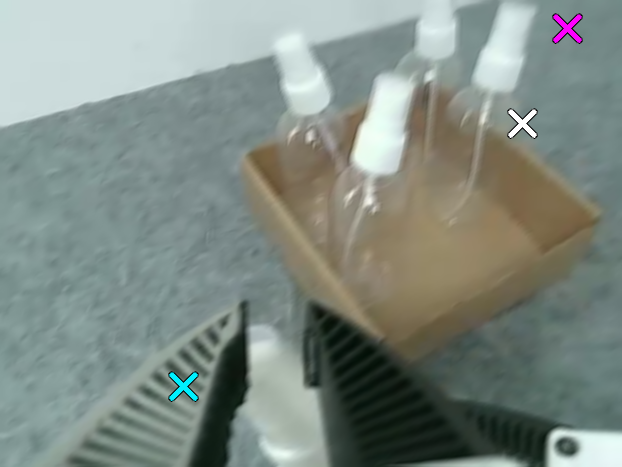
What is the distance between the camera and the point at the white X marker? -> ~403 mm
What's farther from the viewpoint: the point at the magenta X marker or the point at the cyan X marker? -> the point at the magenta X marker
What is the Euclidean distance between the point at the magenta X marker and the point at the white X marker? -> ~108 mm
